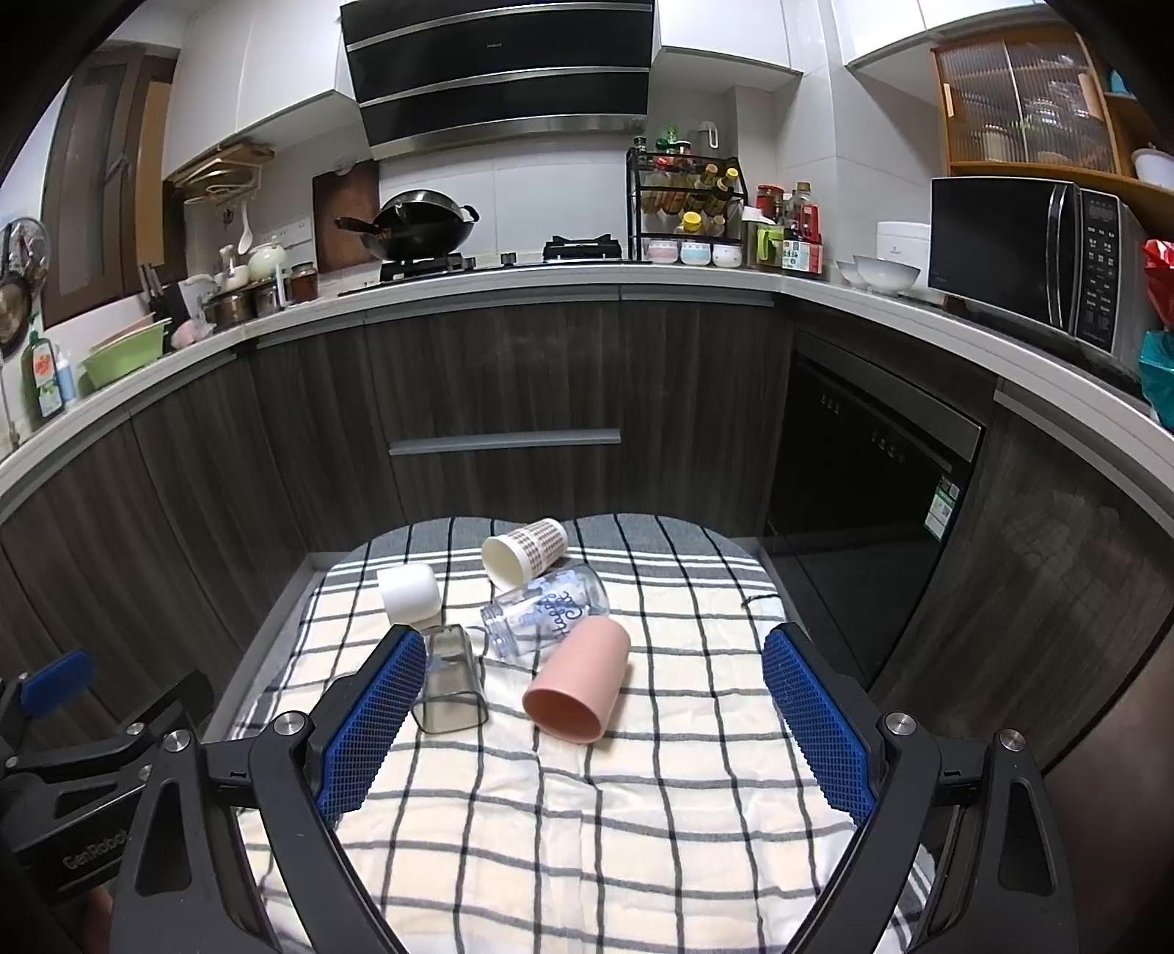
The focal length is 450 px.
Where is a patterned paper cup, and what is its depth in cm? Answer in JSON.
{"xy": [524, 550], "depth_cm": 51.4}
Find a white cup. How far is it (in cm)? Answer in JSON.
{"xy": [409, 591], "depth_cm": 46.1}
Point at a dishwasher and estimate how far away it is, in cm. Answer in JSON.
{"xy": [873, 470], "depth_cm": 67.5}
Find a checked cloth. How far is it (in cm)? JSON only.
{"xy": [587, 822], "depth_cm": 29.4}
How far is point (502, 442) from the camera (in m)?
1.09
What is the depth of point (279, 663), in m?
0.97
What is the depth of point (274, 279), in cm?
112.8
